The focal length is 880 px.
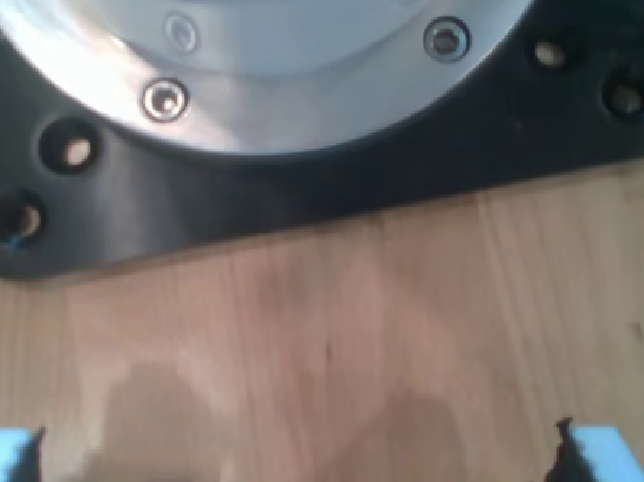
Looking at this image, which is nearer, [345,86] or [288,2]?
[288,2]

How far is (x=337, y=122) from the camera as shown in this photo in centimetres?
15.7

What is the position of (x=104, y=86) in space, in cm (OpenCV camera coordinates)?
(-4.0, -2.8, 16.2)

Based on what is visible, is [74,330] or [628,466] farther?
[74,330]

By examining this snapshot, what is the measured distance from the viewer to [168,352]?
17.5cm

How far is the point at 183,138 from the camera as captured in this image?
0.162 m

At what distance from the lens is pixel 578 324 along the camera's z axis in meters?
0.172

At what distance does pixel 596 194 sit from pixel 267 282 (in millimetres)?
67

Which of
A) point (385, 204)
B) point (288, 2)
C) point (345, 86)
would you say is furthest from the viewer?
point (385, 204)

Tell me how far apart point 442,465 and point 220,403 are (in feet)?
0.145

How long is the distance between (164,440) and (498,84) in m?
0.093

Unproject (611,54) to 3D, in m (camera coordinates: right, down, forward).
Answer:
(0.056, -0.036, 0.171)

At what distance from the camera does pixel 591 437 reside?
0.122m

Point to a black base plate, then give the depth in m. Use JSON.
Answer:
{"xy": [316, 151], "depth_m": 0.159}

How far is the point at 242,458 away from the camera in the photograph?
17.2cm

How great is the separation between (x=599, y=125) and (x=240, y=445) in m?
0.093

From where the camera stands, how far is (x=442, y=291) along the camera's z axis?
0.569 ft

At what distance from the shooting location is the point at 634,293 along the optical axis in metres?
0.172
